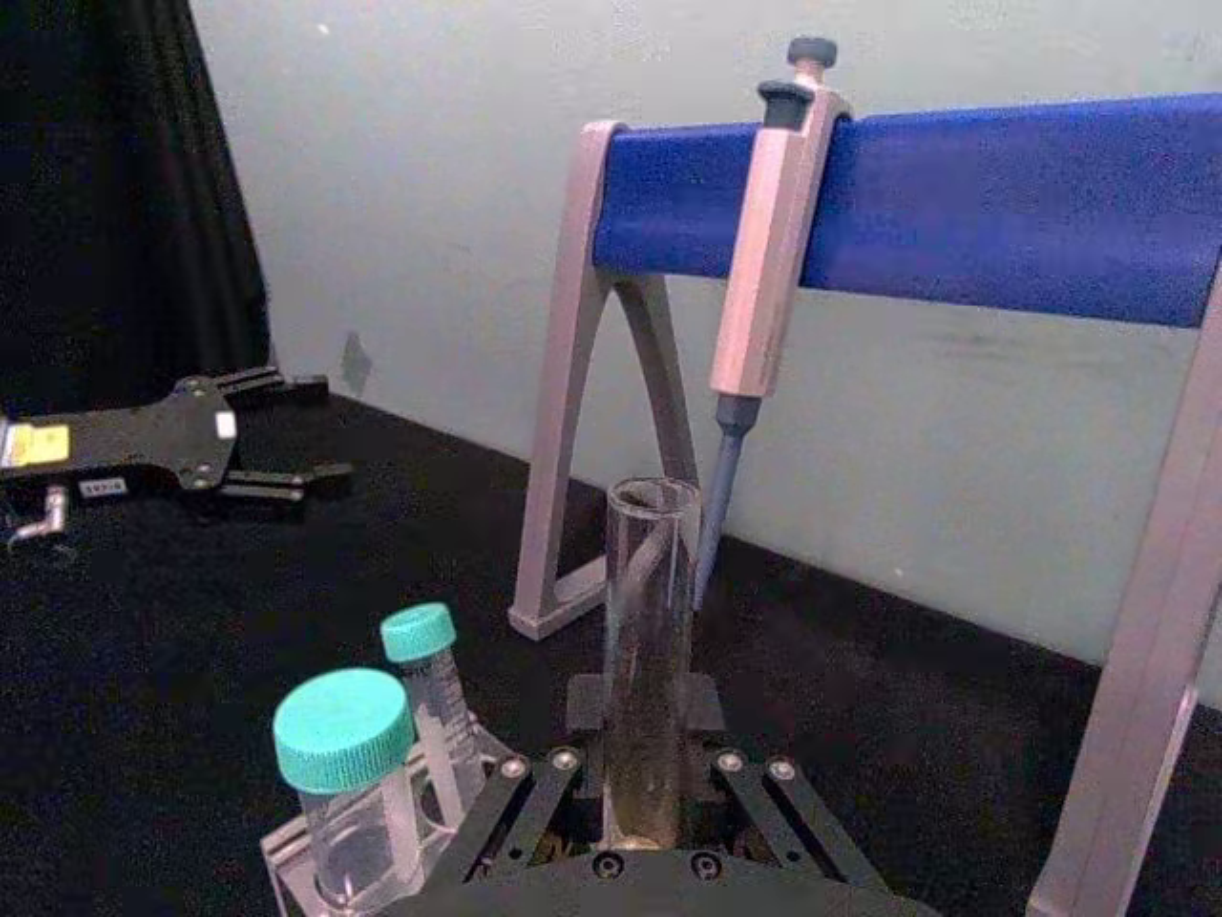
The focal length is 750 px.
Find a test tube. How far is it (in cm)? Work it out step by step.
Location: (642, 782)
Opposite edges: (606, 662), (688, 664)
Apparent size = √((688 − 606)² + (664 − 662)²) = 82 px
Real size ≈ 1.5 cm
Distance = focal length × real size ÷ apparent size = 750 × 1.5 ÷ 82 = 13.7 cm
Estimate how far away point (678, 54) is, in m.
0.456
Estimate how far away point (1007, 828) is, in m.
0.299
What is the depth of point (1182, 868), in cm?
28.1
